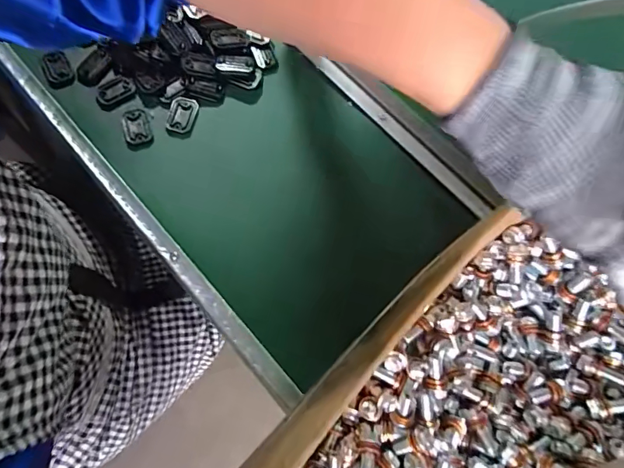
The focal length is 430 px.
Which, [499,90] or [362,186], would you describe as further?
[362,186]

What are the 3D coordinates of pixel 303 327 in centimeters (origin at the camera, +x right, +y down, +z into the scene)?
(-1.0, 11.1, 51.3)

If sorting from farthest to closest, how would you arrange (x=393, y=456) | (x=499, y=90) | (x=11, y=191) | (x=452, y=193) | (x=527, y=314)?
(x=452, y=193), (x=527, y=314), (x=393, y=456), (x=11, y=191), (x=499, y=90)

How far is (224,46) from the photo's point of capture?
475mm

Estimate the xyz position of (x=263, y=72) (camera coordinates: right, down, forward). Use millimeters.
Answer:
(-55, -182, 485)

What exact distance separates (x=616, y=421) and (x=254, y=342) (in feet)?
0.894

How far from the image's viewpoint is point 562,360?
1.147 feet

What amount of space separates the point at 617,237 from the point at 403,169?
0.285m

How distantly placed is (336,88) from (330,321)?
265mm

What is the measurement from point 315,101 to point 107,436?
432 millimetres

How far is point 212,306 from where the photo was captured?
389 millimetres

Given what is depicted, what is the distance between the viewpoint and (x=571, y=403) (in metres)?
0.335

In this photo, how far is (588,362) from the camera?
0.343 meters

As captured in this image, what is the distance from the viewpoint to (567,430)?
1.058ft

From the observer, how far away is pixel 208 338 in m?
0.548

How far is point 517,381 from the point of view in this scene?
34.7cm

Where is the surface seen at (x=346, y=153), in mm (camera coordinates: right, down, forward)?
(37, -89, 483)

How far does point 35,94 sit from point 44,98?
0.011 m

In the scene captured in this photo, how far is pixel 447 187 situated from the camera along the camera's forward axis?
0.461 meters

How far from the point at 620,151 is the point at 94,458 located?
515mm

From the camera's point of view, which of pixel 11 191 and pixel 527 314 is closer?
pixel 11 191

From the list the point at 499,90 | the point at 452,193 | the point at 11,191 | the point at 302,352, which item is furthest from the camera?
the point at 302,352

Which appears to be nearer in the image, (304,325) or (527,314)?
(527,314)
